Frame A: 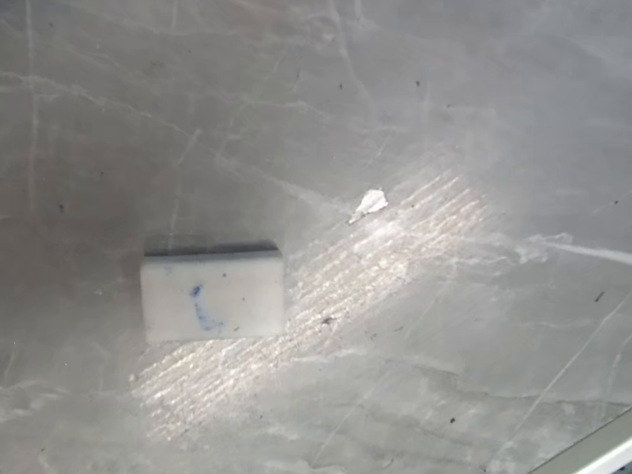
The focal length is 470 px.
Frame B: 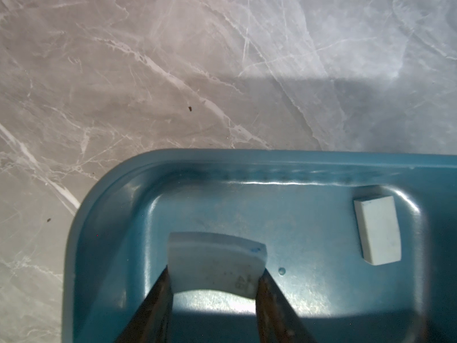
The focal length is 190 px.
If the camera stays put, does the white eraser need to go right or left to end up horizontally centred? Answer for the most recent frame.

left

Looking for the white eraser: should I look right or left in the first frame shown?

left

